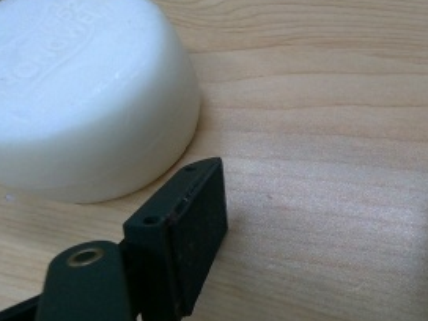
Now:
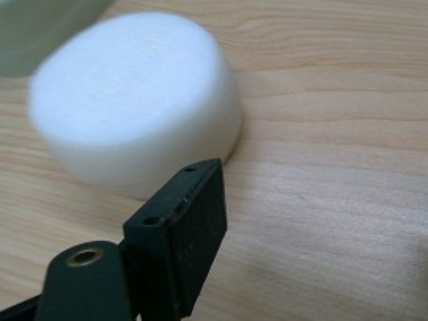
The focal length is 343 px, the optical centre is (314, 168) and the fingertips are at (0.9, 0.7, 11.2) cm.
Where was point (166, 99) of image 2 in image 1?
[97, 83]
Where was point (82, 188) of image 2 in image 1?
[6, 191]
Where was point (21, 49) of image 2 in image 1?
out of view
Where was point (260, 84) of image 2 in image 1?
[223, 66]
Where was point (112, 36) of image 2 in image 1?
[32, 8]
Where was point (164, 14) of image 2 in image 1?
out of view
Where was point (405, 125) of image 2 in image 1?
[387, 111]
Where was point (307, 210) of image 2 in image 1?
[275, 211]
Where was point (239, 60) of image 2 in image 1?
[200, 40]
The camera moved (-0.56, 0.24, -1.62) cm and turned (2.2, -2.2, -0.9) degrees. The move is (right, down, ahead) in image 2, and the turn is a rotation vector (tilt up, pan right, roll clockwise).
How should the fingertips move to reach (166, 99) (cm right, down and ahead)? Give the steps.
Same point in image 1: (97, 83)
Lens distortion: small
Without the rotation = (97, 83) rotated by (-2.2, 2.2, 0.9) degrees = (118, 95)
Parallax in x = 118 − 166 = -48 px
Pixels from centre = 118 − 314 = -196 px
Depth = (focal length × move right − pixels from centre × move ahead) / parallax = (343 × (-0.56) − (-196) × (-1.62)) / (-48) = (-192.08 − 317.52) / (-48) = -509.6 / (-48) = 10.6 cm
Right of the camera = (x − centre x) × depth / focal length = (166 − 314) × 10.6 / 343 = -4.6 cm
Down from the camera = (y − centre y) × depth / focal length = (99 − 168) × 10.6 / 343 = -2.1 cm
Offset = (right, down, depth) − fingertips = (-4.6, -2.1, 10.6) − (0.9, 0.7, 11.2) = (-5.5, -2.8, -0.6) cm
Is that point where the fingertips would close? no
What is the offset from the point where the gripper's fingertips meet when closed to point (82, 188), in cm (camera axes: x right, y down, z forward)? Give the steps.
Same point in image 1: (6, 191)
Lens distortion: small
Without the rotation = (6, 191) rotated by (-2.2, 2.2, 0.9) degrees = (28, 199)
Parallax in x = 28 − 82 = -54 px
Pixels from centre = 28 − 314 = -286 px
Depth = (focal length × move right − pixels from centre × move ahead) / parallax = (343 × (-0.56) − (-286) × (-1.62)) / (-54) = (-192.08 − 463.32) / (-54) = -655.4 / (-54) = 12.1 cm
Right of the camera = (x − centre x) × depth / focal length = (82 − 314) × 12.1 / 343 = -8.2 cm
Down from the camera = (y − centre y) × depth / focal length = (188 − 168) × 12.1 / 343 = 0.7 cm
Offset = (right, down, depth) − fingertips = (-8.2, 0.7, 12.1) − (0.9, 0.7, 11.2) = (-9.1, 0.0, 0.9) cm
Is that point where the fingertips would close? no
